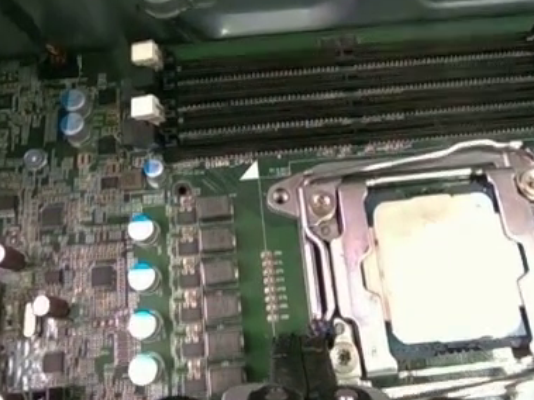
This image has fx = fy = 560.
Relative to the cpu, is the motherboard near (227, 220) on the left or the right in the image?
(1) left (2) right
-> 1
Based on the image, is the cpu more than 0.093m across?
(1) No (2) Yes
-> 1
